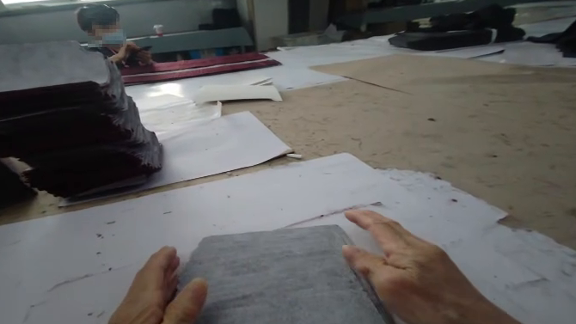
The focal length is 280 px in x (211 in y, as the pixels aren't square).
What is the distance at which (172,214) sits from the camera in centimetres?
34.4

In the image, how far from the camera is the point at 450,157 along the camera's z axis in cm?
45.2

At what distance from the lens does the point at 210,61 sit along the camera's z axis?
134.4 cm

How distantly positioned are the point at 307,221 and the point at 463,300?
169 millimetres

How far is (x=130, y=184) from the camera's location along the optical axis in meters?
0.40

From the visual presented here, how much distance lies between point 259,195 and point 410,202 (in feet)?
0.61

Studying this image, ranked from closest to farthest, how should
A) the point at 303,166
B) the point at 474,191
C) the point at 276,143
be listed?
the point at 474,191 → the point at 303,166 → the point at 276,143

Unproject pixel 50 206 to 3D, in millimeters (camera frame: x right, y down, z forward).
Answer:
(-362, 89, 366)

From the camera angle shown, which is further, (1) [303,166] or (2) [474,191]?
(1) [303,166]

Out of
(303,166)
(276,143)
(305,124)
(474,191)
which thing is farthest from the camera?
(305,124)

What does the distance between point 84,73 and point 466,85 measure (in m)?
0.82

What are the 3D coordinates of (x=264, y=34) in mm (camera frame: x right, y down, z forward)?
(-318, -2112, 3528)

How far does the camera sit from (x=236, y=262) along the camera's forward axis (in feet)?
0.86

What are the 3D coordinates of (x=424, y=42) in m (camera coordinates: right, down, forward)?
(0.540, -0.648, 1.259)

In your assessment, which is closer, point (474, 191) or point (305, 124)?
point (474, 191)

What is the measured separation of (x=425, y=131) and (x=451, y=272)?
1.321 feet

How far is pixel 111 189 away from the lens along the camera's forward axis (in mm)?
392

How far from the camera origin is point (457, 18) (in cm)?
134.9

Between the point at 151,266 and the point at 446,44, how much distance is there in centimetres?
145.1

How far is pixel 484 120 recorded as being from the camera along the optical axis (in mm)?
570

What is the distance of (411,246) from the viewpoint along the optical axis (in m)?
0.21

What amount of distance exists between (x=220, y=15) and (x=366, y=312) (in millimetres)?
4579
